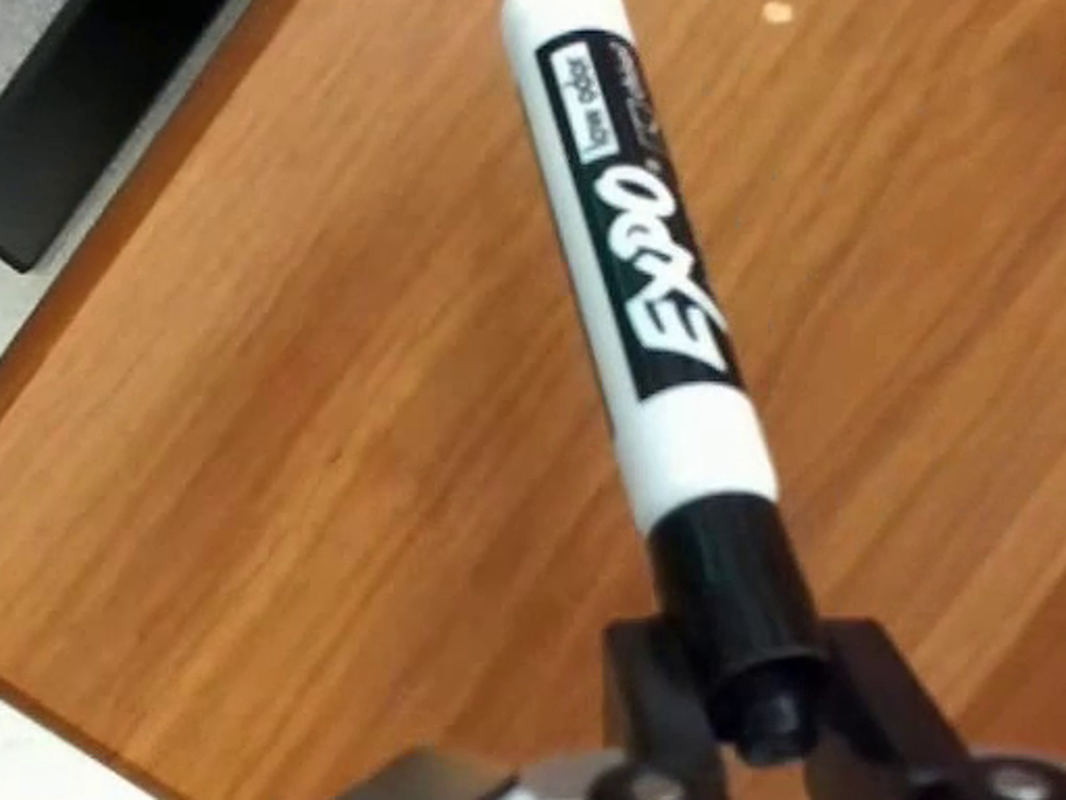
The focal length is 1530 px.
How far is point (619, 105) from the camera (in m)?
0.19
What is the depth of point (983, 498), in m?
0.31
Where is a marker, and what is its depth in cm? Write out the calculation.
Location: (692, 455)
Opposite edges: (598, 383), (729, 342)
Size in the image = √((729 - 598)² + (383 - 342)²) = 137 px
Real size ≈ 1.5 cm
Distance = focal length · real size / size in the image = 1530 · 1.5 / 137 = 16.8 cm
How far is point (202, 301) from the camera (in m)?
0.28
